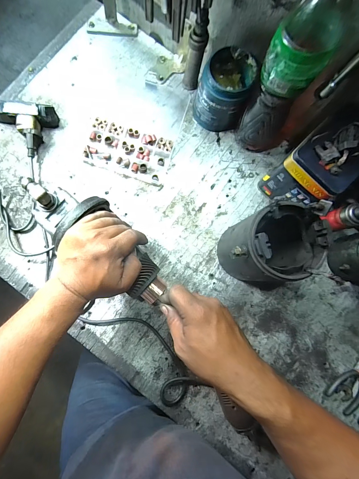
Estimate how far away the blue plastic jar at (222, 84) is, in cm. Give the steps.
Edges: (240, 48), (208, 131)
True size ≈ 16.7 cm
Apparent size = sqrt((240 - 208)^2 + (131 - 48)^2) = 89 px
Focal length ≈ 240 px
Distance from the camera = focal length * true size / apparent size = 240 * 16.7 / 89 = 45.0 cm
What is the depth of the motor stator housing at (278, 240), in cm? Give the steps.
Edges: (217, 245), (327, 245)
True size ≈ 18.3 cm
Apparent size = 327 - 217 = 110 px
Distance from the camera = focal length * true size / apparent size = 240 * 18.3 / 110 = 39.9 cm
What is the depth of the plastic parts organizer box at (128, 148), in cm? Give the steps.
Edges: (88, 137), (169, 164)
True size ≈ 17.2 cm
Apparent size = sqrt((169 - 88)^2 + (164 - 137)^2) = 85 px
Distance from the camera = focal length * true size / apparent size = 240 * 17.2 / 85 = 48.6 cm
